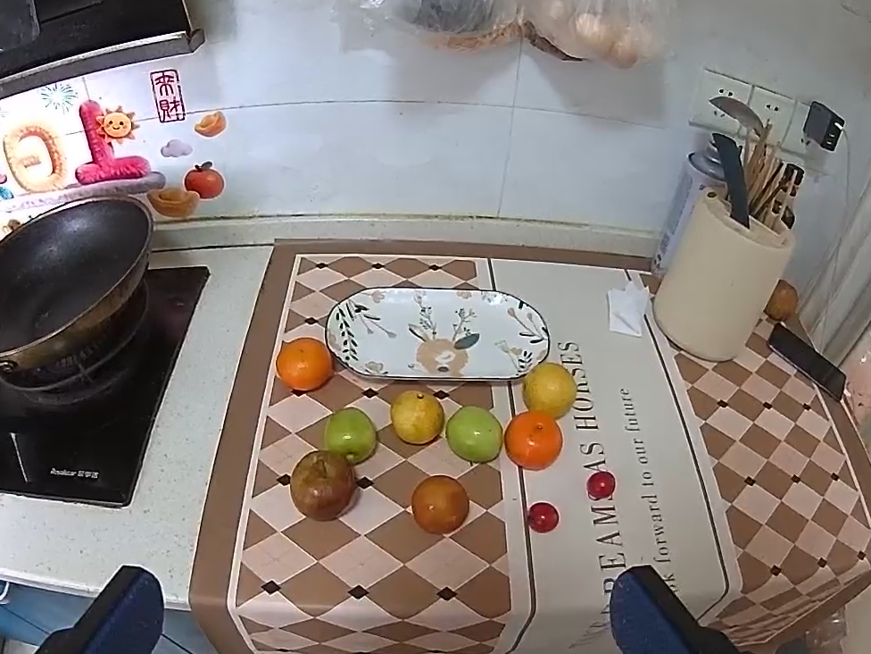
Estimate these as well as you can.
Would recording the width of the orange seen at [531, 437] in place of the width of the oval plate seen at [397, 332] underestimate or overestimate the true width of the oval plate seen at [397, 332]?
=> underestimate
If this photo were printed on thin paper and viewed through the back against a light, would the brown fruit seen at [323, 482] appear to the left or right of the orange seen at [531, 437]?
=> right
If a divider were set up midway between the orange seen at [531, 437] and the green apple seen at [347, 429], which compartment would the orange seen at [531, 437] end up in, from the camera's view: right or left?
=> right
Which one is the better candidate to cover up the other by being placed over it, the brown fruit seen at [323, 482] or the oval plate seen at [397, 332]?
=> the oval plate
